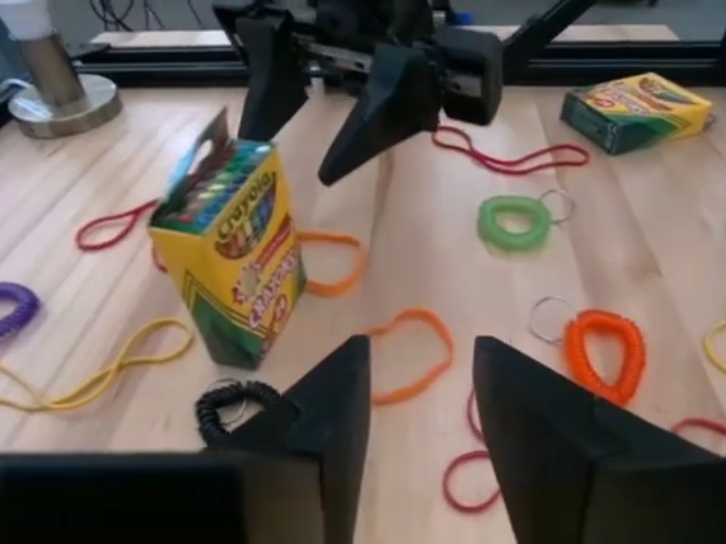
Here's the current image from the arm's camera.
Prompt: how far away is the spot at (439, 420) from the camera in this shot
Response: I'd estimate 9.3 in.

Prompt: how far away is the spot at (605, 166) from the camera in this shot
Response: I'd estimate 15.1 in.

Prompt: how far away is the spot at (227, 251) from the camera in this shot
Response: I'd estimate 8.6 in.

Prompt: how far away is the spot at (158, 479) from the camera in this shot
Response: I'd estimate 1.4 in.

